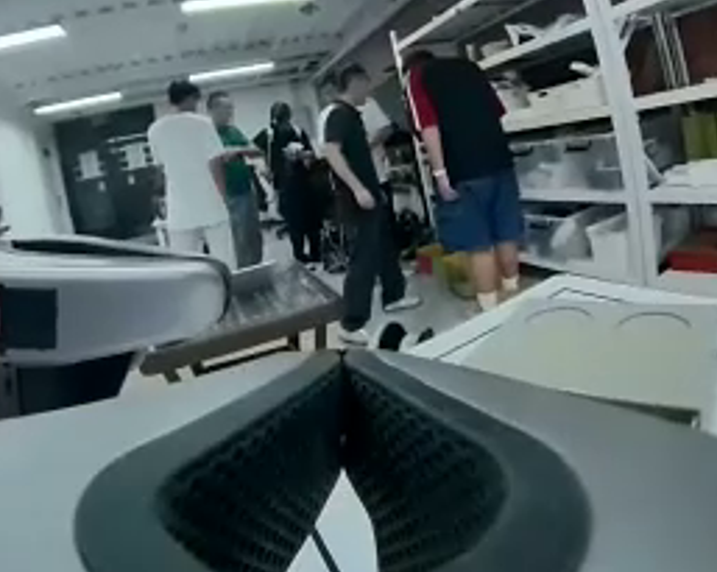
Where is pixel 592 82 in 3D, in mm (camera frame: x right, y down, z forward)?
(1158, -901, 1719)

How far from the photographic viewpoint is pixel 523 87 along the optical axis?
225.0 centimetres

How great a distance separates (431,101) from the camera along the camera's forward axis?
1850mm

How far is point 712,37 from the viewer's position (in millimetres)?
1497

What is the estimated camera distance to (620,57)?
59.74 inches

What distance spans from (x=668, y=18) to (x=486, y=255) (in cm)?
161.1

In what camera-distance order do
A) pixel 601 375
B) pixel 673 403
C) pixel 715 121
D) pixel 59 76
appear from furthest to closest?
pixel 59 76 → pixel 715 121 → pixel 601 375 → pixel 673 403

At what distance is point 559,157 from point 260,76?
4.096 m

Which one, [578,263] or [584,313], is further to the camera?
[578,263]

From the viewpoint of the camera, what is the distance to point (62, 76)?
4169 mm

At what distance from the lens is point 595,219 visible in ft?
7.287

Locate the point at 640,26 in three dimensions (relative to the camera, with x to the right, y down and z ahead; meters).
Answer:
(1.587, -1.280, 1.752)

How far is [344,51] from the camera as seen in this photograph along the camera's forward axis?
4575 mm

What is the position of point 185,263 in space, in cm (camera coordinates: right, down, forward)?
(-6.0, -0.6, 14.3)

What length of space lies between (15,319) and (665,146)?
248.0 cm

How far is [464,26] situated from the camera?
2776mm

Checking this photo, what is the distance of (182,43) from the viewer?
4.231m

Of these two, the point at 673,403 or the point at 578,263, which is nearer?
the point at 673,403

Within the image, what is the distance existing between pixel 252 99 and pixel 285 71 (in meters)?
0.576

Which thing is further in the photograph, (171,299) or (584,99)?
(584,99)

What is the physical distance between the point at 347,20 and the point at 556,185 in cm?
369.3

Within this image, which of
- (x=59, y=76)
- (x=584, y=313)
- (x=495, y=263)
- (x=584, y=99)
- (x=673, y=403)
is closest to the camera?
(x=673, y=403)

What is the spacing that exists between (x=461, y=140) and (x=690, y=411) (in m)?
1.785
